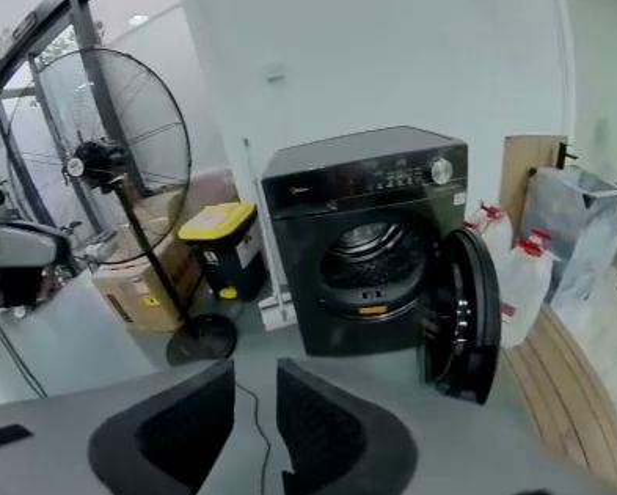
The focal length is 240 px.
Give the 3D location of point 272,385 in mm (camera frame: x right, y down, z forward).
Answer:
(-138, 613, 955)

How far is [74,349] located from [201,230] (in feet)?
4.645

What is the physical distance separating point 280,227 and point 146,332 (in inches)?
49.62

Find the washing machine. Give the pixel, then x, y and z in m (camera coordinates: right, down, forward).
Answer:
[368, 263], at (0.212, 0.055, 0.853)

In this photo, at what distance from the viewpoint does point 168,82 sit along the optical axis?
4.011 feet

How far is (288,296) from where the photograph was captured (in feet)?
4.252

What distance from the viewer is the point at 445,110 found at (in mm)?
1158

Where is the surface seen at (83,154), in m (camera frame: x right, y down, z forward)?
(-0.743, -0.328, 0.546)

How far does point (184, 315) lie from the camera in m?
1.038

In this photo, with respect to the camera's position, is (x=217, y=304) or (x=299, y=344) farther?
(x=217, y=304)

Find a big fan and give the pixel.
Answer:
(107, 168)

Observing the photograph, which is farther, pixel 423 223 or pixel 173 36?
pixel 173 36

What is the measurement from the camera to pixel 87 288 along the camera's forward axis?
5.725ft

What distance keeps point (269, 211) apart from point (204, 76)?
0.982m

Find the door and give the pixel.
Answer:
(465, 313)

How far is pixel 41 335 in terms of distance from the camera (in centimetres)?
122.9

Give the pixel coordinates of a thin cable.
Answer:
(267,442)

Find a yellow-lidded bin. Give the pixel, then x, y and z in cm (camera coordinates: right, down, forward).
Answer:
[223,242], at (-45.1, -2.6, 121.0)

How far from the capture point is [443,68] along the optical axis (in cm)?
104.4

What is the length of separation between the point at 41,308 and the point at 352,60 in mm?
3604

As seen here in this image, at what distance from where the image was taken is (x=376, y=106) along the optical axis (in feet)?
3.778

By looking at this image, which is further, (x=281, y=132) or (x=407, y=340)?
(x=281, y=132)
